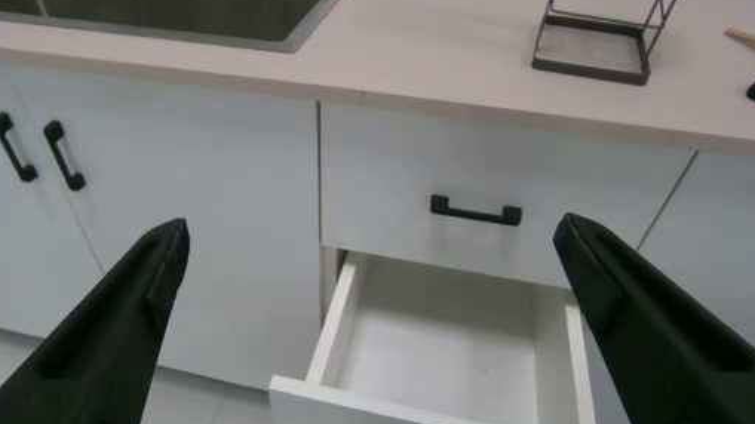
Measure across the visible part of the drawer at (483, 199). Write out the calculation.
Physical size ≈ 36.9 cm
Opposite edges: (322, 177), (651, 222)
Size in pixels = √((651 - 322)² + (222 - 177)²) = 332 px
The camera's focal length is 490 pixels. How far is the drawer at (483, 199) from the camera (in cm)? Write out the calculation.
Distance from the camera = focal length · physical size / size in pixels = 490 · 36.9 / 332 = 54.5 cm
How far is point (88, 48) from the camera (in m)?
0.545
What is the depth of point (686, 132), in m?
0.434
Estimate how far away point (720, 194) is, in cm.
48.1
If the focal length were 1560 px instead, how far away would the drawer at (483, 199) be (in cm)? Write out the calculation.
Distance from the camera = focal length · physical size / size in pixels = 1560 · 36.9 / 332 = 173.4 cm
